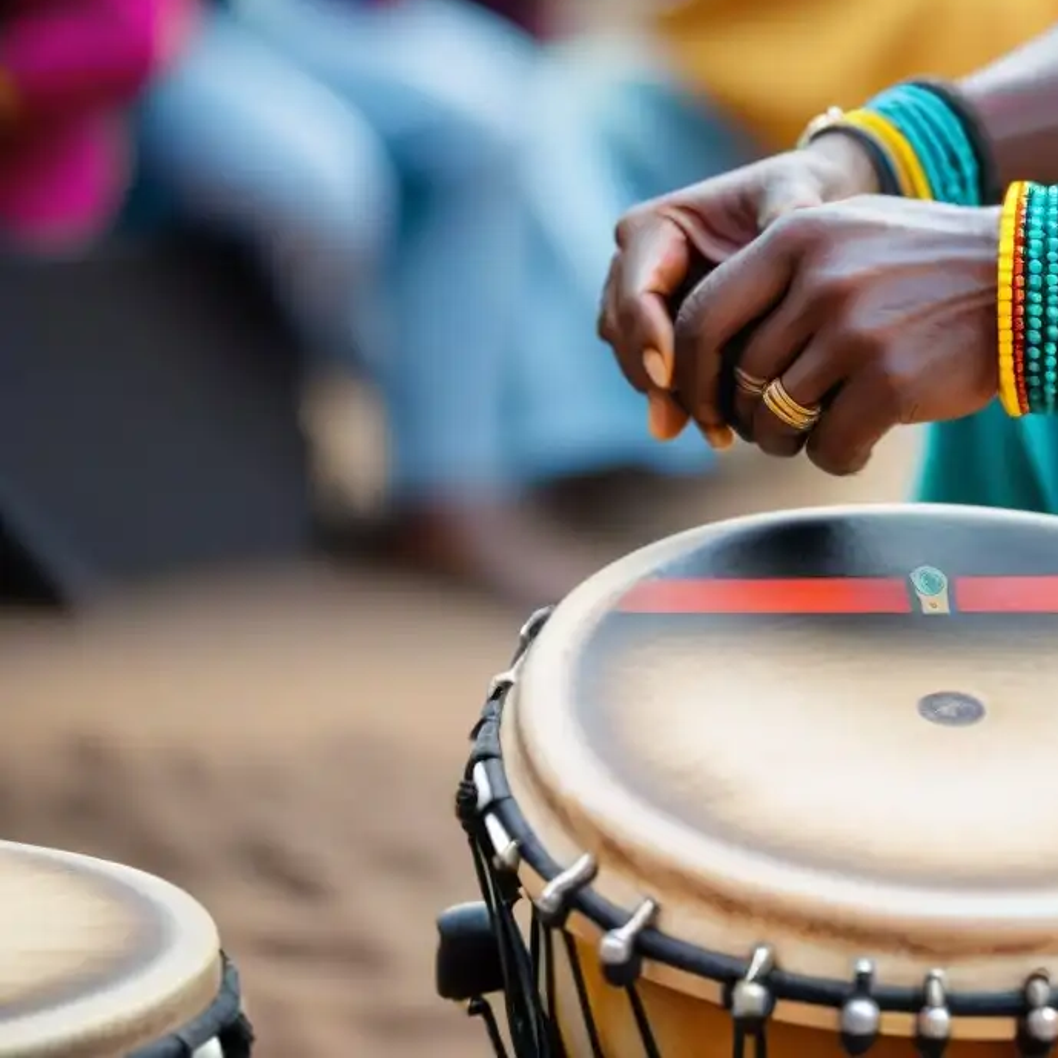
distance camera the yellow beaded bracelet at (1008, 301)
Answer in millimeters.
916 millimeters
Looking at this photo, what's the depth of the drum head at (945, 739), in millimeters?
867 millimeters
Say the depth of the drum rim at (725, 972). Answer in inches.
31.4 inches
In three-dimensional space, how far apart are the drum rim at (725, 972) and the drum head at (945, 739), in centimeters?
11.7 centimeters
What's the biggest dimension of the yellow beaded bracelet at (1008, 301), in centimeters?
8.0 centimeters
